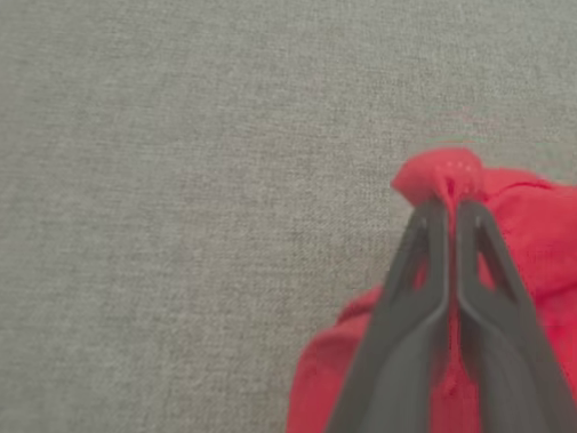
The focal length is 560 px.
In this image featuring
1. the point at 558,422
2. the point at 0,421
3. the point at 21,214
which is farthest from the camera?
the point at 21,214

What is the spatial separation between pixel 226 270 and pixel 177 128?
52mm

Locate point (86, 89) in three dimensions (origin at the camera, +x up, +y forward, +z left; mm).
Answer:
(39, 192, 59)

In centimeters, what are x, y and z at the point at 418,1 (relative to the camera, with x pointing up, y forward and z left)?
(8.9, 22.5, -5.2)

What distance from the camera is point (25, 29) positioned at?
8.34 inches

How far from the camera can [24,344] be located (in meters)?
0.146

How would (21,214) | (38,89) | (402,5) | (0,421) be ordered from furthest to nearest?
(402,5) > (38,89) > (21,214) > (0,421)

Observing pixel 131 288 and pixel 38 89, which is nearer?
pixel 131 288

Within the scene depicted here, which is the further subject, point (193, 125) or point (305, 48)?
point (305, 48)

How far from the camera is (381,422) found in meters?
0.065

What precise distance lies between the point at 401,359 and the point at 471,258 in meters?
0.020

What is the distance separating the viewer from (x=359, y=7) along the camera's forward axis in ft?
0.727

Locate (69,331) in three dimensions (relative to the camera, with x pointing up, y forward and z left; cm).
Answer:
(-2.5, 14.6, 4.7)

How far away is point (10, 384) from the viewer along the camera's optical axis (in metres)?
0.141

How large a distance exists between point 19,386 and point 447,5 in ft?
0.627

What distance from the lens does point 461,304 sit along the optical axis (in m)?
0.077

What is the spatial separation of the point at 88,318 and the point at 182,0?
5.02 inches

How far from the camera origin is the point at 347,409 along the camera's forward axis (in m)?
0.068

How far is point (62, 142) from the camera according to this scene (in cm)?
17.9

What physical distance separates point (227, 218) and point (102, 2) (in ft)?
0.358

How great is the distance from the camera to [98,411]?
136 mm

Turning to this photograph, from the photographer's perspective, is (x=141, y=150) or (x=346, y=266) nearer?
(x=346, y=266)

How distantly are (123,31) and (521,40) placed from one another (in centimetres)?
14.5
